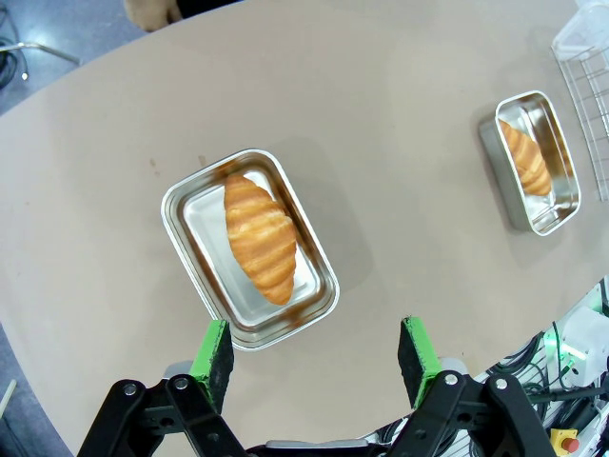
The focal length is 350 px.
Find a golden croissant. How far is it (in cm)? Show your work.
Location: (261, 230)
Opposite edges: (256, 186), (269, 301)
Span in the image = sqrt((269 - 256)**2 + (301 - 186)**2) = 116 px
Real span ~ 12.2 cm
Distance = focal length * real span / span in the image = 350 * 12.2 / 116 = 36.8 cm
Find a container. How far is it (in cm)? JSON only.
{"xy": [527, 111], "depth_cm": 41.2}
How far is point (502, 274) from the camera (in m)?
0.427
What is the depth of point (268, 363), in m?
0.388
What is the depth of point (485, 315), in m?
0.426
